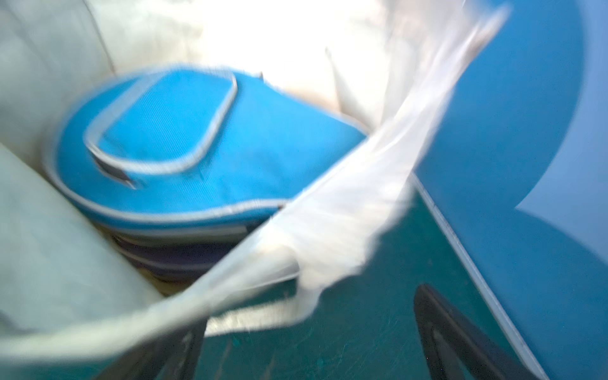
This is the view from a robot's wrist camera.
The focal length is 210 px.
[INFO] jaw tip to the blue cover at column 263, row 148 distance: 13.1 cm.
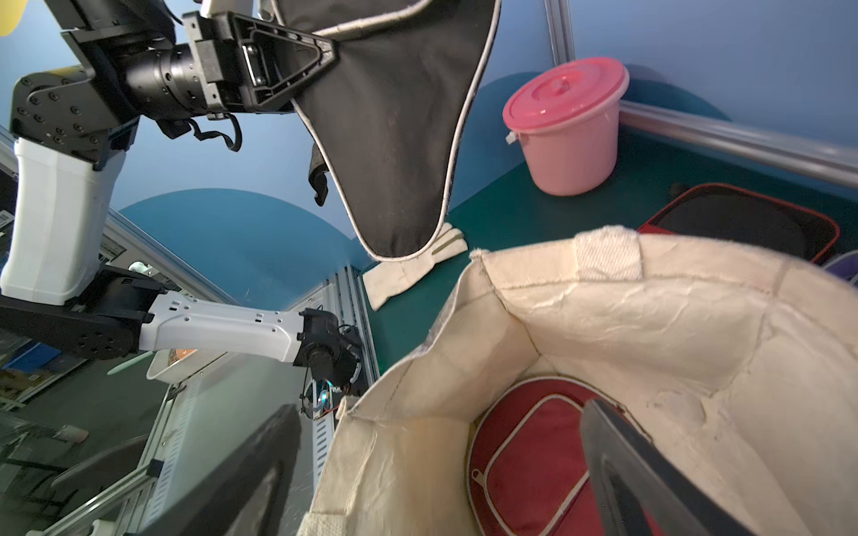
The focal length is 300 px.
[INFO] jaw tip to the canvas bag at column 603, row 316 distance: 19.1 cm.
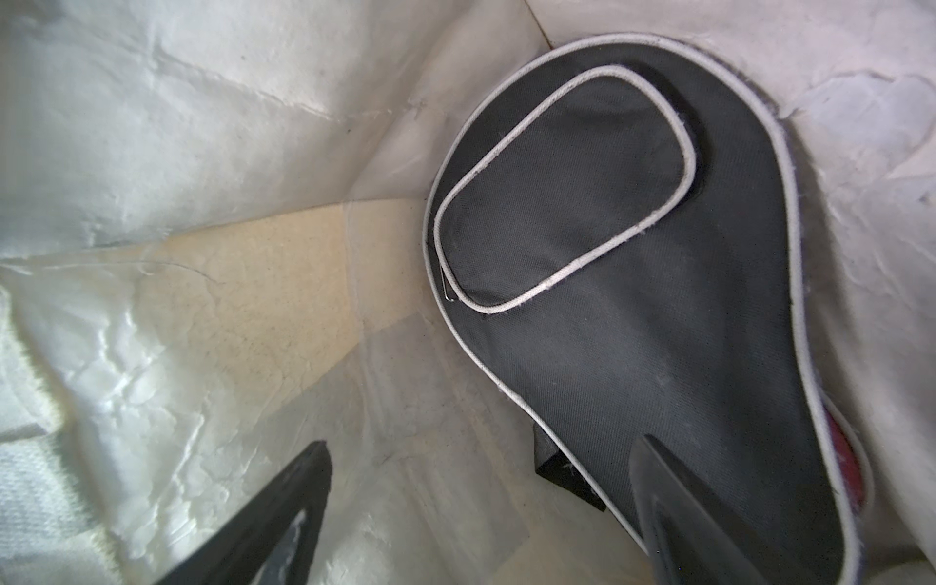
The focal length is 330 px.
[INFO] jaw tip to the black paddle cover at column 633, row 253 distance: 12.9 cm.
